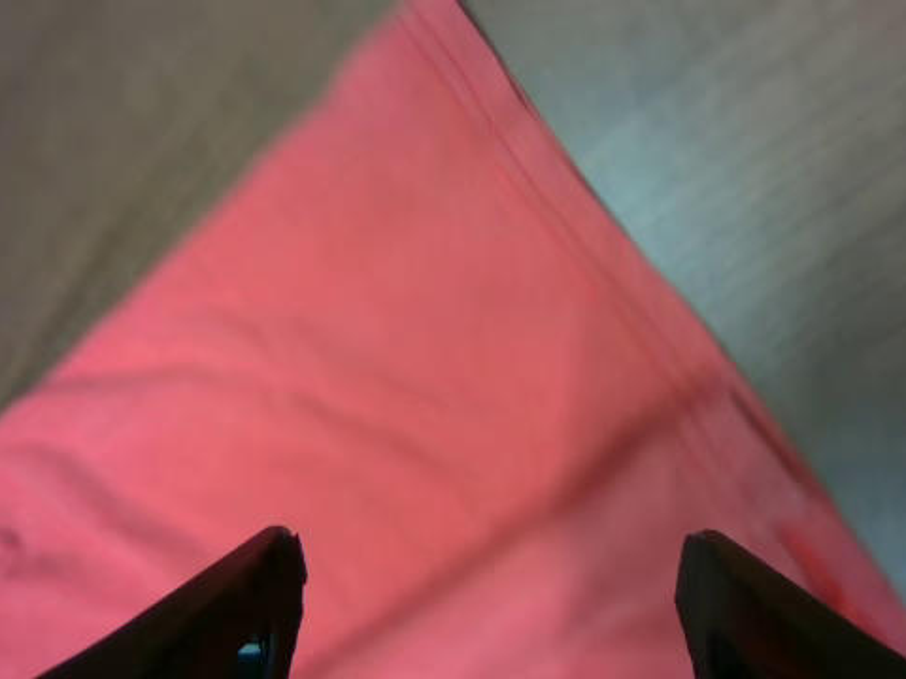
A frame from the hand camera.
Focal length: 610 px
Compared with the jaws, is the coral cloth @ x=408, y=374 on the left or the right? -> left
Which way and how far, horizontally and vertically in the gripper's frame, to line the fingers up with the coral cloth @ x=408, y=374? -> left by 3.1 centimetres / down by 3.6 centimetres
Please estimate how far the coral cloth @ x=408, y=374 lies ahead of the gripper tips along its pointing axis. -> 13.0 centimetres
